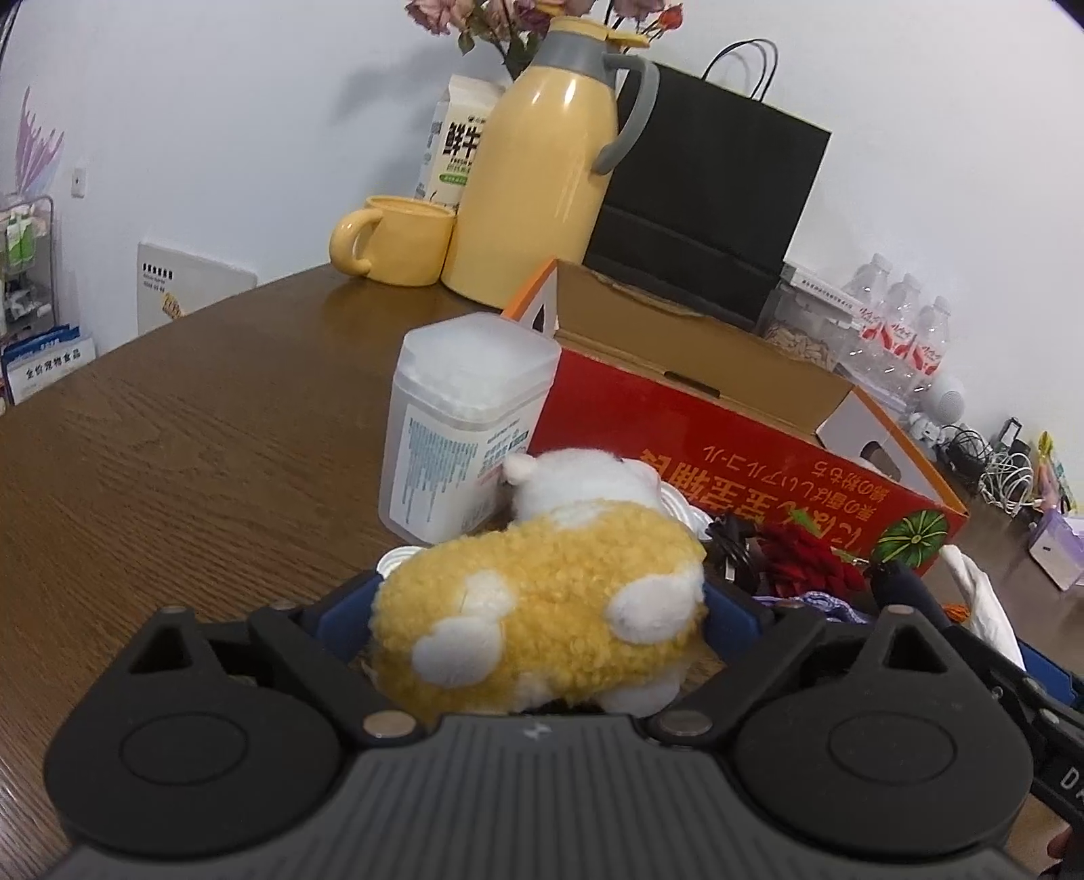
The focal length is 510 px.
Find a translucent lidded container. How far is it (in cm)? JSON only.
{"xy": [466, 420], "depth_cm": 16.1}
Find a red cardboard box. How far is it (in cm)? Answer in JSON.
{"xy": [731, 461], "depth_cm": 25.0}
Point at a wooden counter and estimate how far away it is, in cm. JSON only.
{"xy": [169, 461], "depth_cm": 18.9}
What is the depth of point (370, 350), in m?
0.33
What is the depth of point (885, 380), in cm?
60.0
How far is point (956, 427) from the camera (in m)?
0.60
